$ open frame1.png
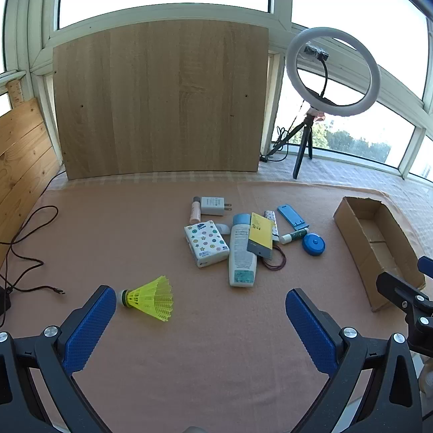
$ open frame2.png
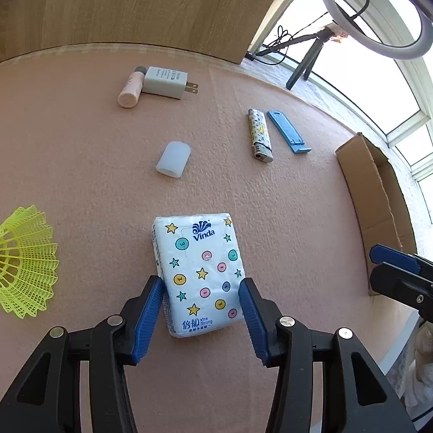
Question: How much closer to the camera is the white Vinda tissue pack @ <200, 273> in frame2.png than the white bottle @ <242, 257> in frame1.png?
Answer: 20.2 cm.

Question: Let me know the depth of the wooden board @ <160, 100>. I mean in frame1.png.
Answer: 41.0 cm.

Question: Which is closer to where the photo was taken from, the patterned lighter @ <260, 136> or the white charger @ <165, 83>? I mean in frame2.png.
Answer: The white charger.

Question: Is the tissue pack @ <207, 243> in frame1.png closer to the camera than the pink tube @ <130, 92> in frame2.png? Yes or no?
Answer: No.

